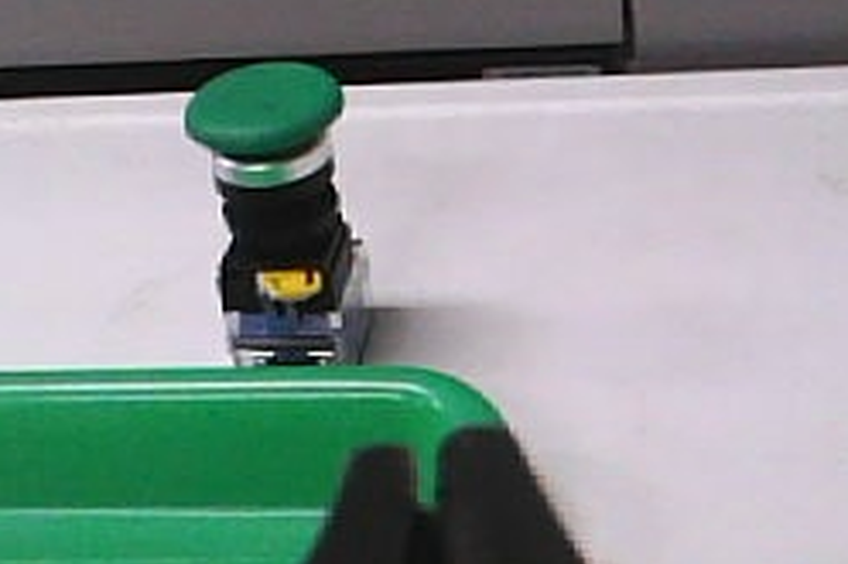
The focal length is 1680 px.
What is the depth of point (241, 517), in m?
0.39
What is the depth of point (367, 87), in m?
0.58
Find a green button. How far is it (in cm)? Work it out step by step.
Location: (265, 111)
Endpoints: (186, 111), (340, 111)
Span in pixels = 340 - 186 = 154 px
True span ≈ 3.7 cm
Distance = focal length × true span / span in pixels = 1680 × 3.7 / 154 = 40.4 cm
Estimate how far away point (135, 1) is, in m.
0.57
